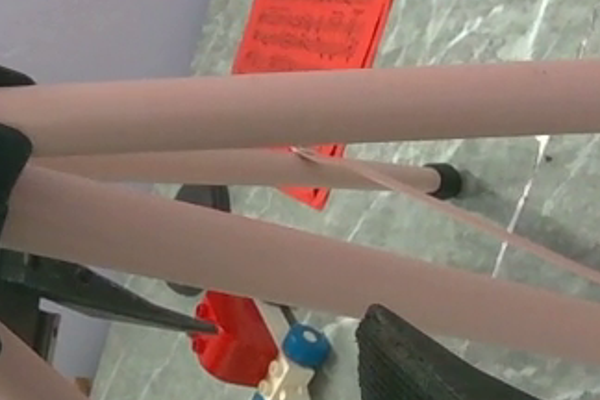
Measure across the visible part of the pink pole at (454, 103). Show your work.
True size ~ 1.3 cm
Endpoints: (453, 65), (456, 137)
Size in the image = sqrt((456 - 453)**2 + (137 - 65)**2) = 72 px
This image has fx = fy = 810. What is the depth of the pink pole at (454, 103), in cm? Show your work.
Distance = focal length * true size / size in the image = 810 * 1.3 / 72 = 14.6 cm
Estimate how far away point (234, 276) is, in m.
0.19
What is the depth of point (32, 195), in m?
0.17
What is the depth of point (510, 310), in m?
0.22
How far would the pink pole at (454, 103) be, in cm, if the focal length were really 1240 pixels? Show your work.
Distance = focal length * true size / size in the image = 1240 * 1.3 / 72 = 22.4 cm
